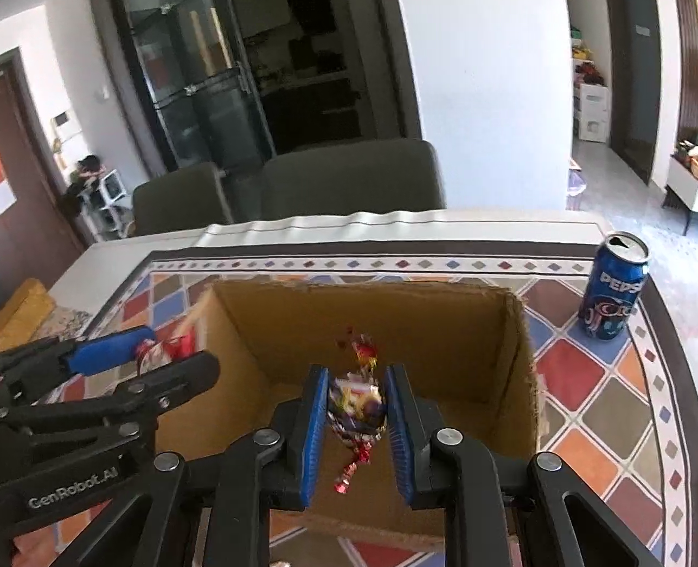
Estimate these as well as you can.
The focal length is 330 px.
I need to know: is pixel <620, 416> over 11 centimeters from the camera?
yes
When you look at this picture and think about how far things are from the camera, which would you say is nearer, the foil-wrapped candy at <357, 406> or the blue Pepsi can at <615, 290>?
The foil-wrapped candy is nearer the lens.
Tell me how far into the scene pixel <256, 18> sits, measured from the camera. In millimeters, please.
About 2561 millimeters from the camera.
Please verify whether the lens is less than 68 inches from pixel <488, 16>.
yes
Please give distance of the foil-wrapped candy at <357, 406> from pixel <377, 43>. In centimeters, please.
About 141.0 centimeters apart.
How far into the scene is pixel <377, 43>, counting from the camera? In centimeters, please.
Looks like 108.8 centimeters.
